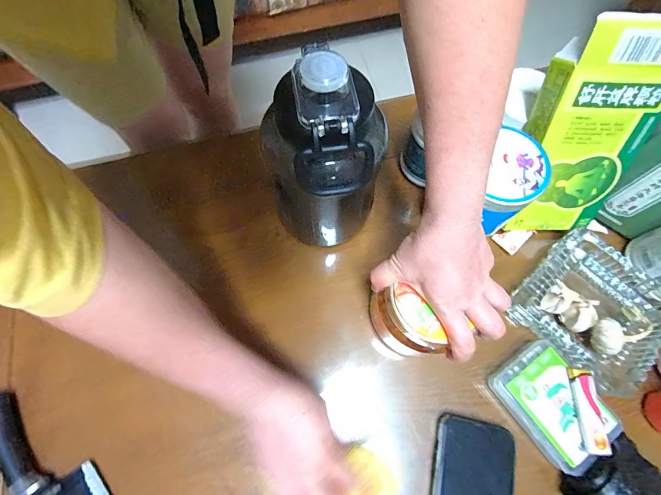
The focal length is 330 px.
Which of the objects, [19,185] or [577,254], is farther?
[577,254]

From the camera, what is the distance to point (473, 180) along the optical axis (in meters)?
0.237

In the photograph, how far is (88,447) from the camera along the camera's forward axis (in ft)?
1.177

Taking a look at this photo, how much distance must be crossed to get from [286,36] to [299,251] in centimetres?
90.7

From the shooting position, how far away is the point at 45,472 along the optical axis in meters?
0.346

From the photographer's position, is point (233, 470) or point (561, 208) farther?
point (561, 208)

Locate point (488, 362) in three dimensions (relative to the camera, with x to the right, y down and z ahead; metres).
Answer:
(0.193, 0.140, 0.399)

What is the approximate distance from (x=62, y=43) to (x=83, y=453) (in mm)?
441

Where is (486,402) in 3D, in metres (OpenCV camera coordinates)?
(0.181, 0.181, 0.382)

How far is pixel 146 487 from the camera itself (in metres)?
0.350

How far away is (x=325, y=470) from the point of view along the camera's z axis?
0.309 meters

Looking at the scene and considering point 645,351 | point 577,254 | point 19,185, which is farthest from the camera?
point 577,254

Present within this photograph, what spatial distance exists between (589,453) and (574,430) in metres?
0.022

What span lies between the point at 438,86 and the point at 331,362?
0.313 m

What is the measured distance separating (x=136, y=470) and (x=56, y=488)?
0.076 m

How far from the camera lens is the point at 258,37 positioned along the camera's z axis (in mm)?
1052

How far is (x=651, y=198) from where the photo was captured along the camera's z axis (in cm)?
39.8

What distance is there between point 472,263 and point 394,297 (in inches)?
3.13

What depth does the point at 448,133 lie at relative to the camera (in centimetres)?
22.0

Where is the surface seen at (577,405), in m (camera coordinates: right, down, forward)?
(0.260, 0.166, 0.344)

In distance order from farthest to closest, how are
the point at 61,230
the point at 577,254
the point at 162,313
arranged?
the point at 577,254
the point at 162,313
the point at 61,230

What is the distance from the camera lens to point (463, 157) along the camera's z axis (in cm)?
22.7

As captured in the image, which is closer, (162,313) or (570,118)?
(162,313)
